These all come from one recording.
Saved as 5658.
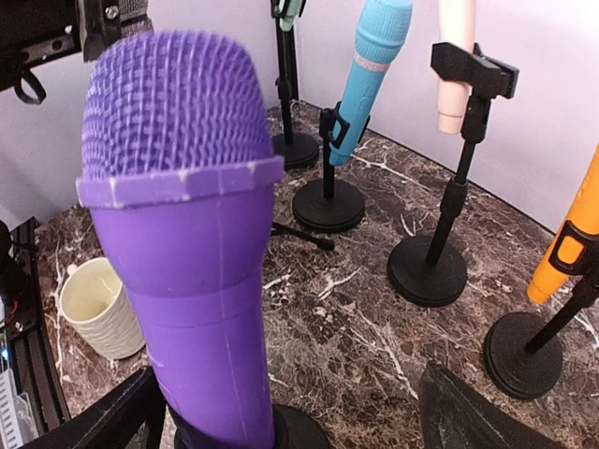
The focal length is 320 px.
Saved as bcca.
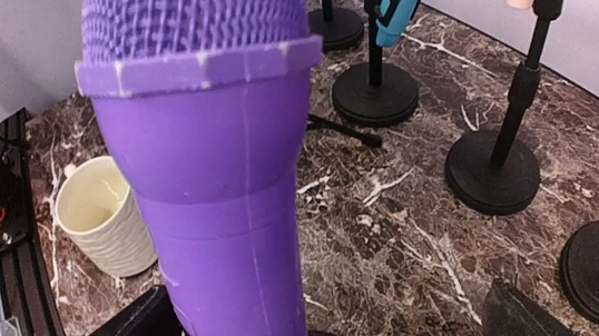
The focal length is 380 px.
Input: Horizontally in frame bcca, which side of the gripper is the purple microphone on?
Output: left
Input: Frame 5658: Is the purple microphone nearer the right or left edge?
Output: left
